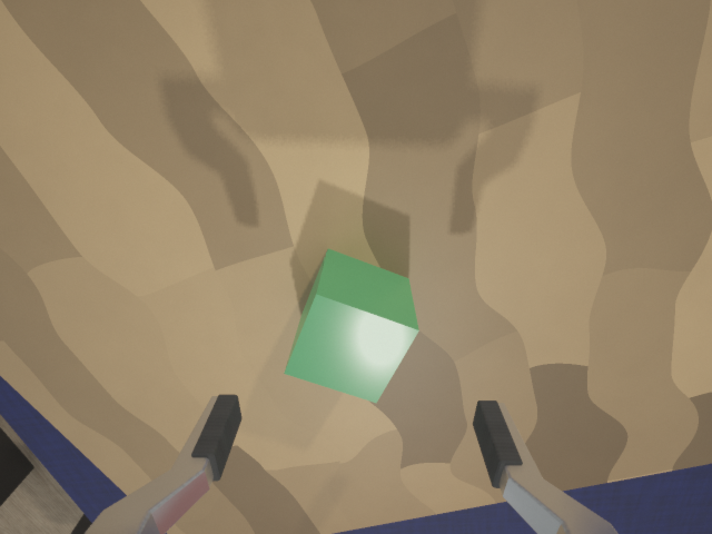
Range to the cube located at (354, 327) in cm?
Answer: approximately 15.5 cm
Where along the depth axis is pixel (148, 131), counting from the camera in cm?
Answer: approximately 16.6 cm
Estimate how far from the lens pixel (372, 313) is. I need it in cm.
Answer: approximately 15.2 cm
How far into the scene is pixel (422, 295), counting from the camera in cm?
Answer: approximately 19.9 cm
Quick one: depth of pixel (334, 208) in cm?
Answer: approximately 17.9 cm
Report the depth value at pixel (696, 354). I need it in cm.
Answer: approximately 21.1 cm
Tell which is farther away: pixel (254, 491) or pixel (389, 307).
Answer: pixel (254, 491)
